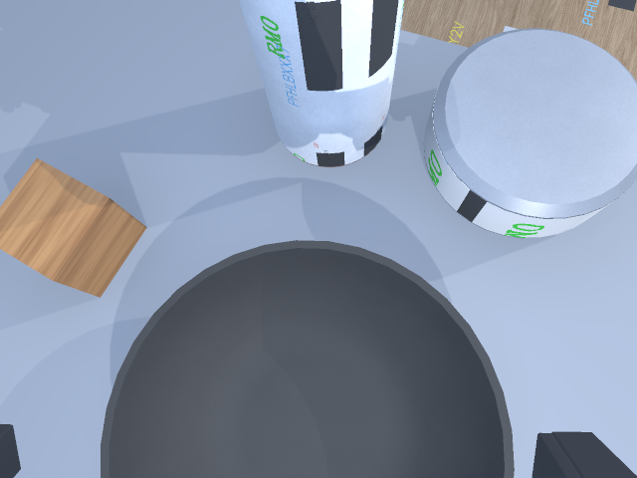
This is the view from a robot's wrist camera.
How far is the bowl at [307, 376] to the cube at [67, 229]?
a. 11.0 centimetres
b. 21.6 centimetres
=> a
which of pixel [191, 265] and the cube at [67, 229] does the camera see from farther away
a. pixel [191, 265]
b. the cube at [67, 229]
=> a
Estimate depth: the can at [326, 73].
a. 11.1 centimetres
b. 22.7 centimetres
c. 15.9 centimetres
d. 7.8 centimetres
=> c
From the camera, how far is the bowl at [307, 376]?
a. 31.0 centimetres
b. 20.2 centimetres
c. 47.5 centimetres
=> b
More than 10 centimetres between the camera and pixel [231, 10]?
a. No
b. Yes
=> b
